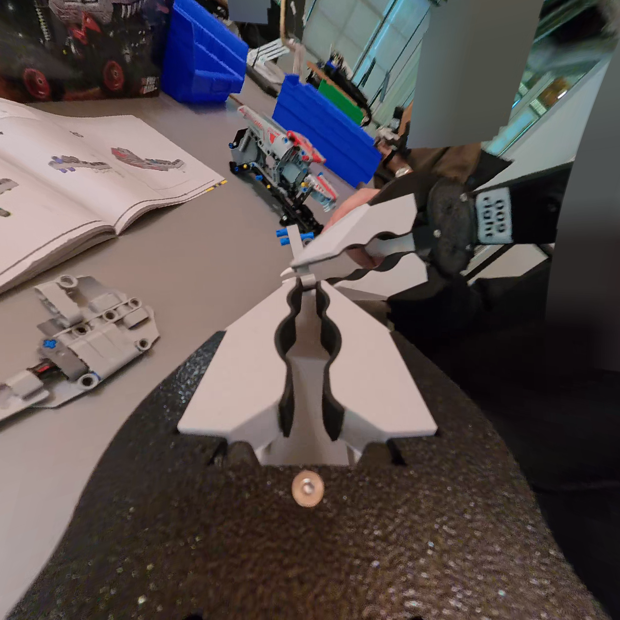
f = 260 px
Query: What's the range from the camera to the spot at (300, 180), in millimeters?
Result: 364 mm
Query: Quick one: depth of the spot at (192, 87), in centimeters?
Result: 40.3 cm
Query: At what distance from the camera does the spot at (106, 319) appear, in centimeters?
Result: 15.2 cm
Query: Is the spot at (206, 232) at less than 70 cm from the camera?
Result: yes
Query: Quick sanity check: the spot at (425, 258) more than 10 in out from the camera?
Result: no
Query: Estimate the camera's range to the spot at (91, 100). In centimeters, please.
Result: 29.3 cm
